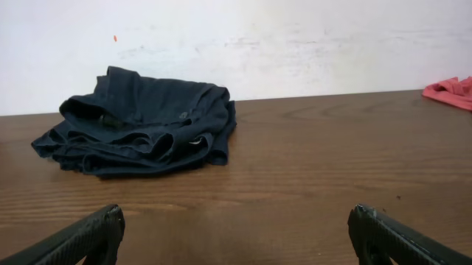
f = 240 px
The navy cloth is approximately 25.8 cm in width.
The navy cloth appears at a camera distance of 34.8 cm.
